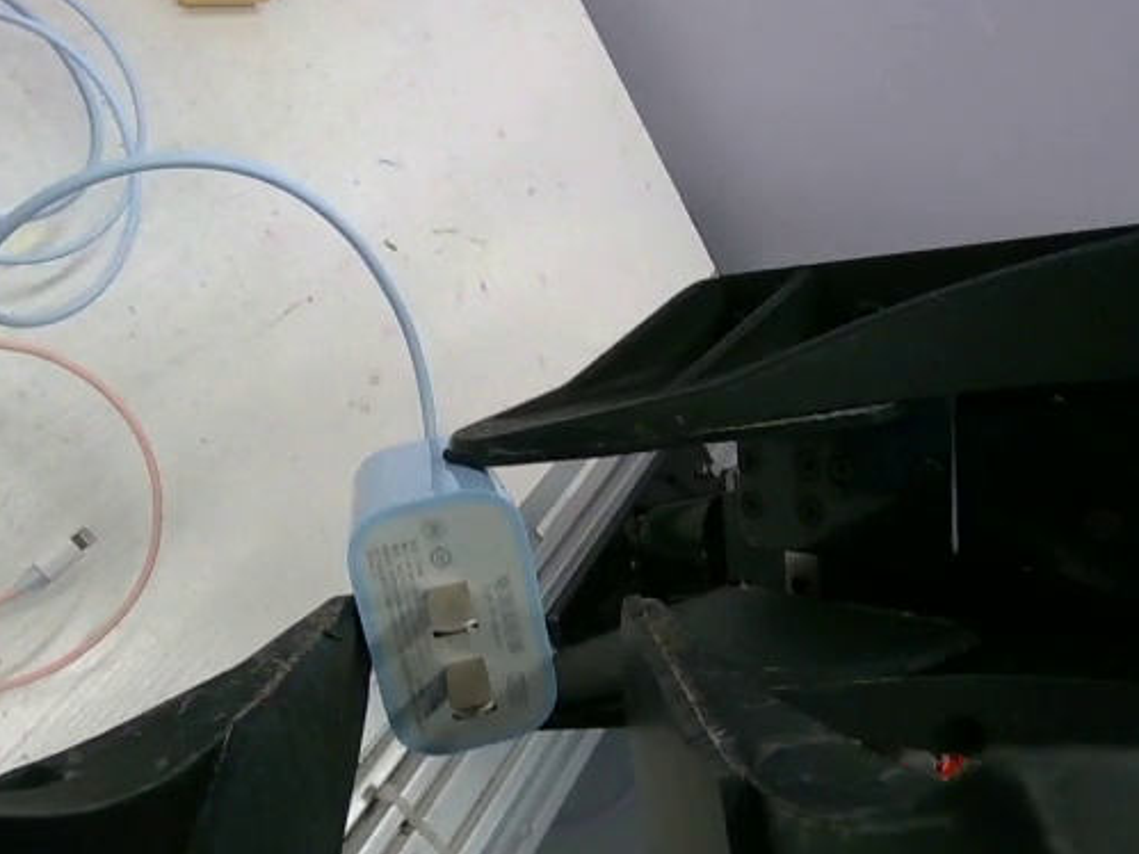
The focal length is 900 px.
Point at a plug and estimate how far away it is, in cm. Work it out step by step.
Pixel: (443, 576)
Endpoints: (413, 445), (483, 742)
Size in pixels = sqrt((483 - 413)^2 + (742 - 445)^2) = 305 px
Real size ≈ 5.1 cm
Distance = focal length * real size / size in pixels = 900 * 5.1 / 305 = 15.0 cm
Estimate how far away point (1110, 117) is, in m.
0.55
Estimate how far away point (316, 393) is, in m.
0.42
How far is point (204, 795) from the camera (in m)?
0.08
